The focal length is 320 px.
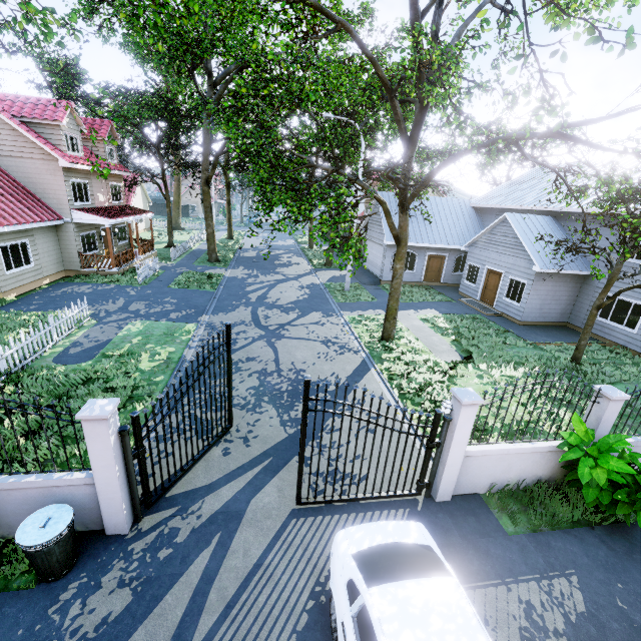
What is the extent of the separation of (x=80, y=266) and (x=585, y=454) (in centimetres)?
2452

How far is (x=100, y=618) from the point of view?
4.50m

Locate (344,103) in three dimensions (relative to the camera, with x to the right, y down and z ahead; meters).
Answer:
(1.34, -12.39, 18.31)

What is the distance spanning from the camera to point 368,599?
3803 mm

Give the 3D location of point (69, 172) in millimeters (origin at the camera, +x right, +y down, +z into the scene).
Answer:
(-14201, -8362, 18141)

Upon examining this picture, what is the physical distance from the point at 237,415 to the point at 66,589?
15.0 feet

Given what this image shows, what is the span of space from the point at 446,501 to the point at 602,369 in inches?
425

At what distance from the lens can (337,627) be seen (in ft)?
14.0

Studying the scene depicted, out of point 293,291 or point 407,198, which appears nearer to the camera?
point 407,198

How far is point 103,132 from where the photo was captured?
70.8 feet

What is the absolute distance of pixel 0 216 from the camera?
14.4 m

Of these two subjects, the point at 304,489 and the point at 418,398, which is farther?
the point at 418,398

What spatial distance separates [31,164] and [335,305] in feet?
59.4

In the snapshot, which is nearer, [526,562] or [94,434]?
[94,434]

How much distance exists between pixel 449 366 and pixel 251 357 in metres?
7.70

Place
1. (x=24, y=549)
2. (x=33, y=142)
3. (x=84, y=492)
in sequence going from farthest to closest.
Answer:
(x=33, y=142) > (x=84, y=492) > (x=24, y=549)

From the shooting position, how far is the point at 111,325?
13500mm

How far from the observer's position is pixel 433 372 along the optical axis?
11719 mm

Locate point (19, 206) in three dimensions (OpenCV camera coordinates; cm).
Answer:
(-1486, -561, 1583)

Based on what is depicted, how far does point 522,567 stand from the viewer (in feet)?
18.5

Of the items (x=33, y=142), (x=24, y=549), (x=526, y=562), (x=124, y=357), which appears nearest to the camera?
(x=24, y=549)

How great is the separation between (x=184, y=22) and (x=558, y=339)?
19.0 m

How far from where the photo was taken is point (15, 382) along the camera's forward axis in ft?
31.0
